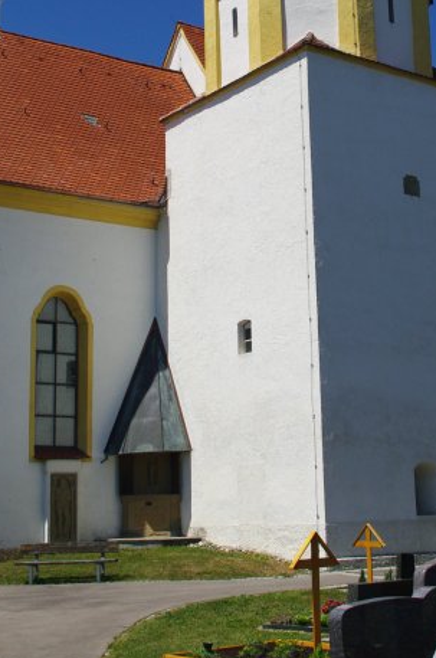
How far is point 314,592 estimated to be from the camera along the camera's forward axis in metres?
10.8

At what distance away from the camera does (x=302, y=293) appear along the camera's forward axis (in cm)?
2273

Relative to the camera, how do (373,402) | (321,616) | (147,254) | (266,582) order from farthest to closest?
(147,254) → (373,402) → (266,582) → (321,616)

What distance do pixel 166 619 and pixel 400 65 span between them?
577 inches

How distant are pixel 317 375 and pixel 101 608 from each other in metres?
7.35

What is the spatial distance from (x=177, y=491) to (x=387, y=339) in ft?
20.3

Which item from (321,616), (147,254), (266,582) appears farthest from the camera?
(147,254)

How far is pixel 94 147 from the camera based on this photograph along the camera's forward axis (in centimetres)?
2832

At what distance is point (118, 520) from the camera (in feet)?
87.5

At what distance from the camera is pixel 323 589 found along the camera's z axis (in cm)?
1828

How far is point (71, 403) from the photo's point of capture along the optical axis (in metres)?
26.4

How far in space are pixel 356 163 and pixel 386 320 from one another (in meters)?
3.31

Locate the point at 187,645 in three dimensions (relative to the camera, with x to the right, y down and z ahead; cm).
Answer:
(-32, 341, 1309)

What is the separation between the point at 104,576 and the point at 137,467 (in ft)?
23.1

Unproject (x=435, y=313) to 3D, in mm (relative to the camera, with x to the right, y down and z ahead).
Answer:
(4654, -343, 24590)

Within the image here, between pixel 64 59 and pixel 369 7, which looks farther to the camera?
pixel 64 59

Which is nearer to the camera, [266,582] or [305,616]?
[305,616]

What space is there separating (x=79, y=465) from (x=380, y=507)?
6.95 metres

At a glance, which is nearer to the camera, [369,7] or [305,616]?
[305,616]

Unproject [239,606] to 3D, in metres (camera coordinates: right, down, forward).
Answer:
(0.30, 3.69, 16.05)

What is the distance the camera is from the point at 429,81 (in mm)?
25193

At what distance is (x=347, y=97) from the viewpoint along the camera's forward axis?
77.7ft

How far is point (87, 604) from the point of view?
1704 centimetres
